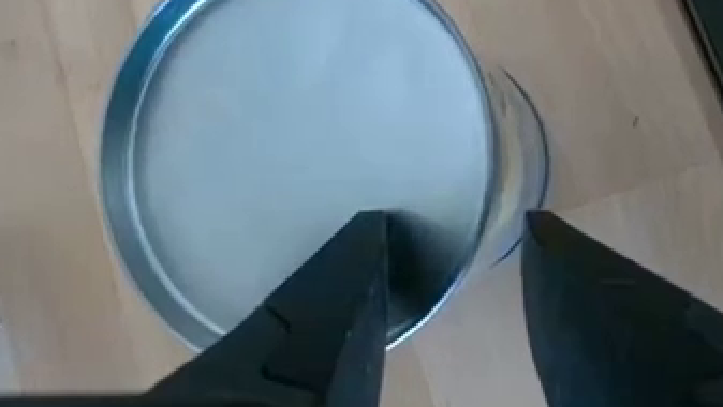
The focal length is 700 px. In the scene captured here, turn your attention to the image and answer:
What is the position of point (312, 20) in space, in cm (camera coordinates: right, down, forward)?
(-0.8, -2.9, 10.9)

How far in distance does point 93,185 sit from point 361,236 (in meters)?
0.169

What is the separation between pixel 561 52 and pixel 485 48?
20mm

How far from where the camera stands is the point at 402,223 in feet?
0.347

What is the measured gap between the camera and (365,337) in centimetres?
7.6

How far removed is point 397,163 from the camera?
106 millimetres

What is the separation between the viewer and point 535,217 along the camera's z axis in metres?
0.105

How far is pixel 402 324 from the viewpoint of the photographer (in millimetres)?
105

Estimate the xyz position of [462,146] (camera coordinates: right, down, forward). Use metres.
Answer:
(0.015, -0.008, 0.101)

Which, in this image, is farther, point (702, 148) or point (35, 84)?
point (35, 84)

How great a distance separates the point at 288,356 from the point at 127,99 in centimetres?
7.2

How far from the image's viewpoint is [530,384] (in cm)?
19.0

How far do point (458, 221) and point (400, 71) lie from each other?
2.4cm

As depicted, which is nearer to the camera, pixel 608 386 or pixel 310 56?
pixel 608 386

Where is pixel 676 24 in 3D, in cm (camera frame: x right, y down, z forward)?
(8.1, -4.6, 17.0)

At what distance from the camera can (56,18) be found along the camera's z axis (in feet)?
0.784

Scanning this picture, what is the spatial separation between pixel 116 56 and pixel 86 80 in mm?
14

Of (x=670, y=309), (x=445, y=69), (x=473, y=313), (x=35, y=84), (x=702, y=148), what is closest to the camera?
(x=670, y=309)

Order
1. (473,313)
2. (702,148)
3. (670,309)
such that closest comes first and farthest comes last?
(670,309) → (702,148) → (473,313)

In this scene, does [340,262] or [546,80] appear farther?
[546,80]

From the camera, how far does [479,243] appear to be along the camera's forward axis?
10.1 cm

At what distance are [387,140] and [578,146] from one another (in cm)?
9.2

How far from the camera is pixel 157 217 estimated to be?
120mm
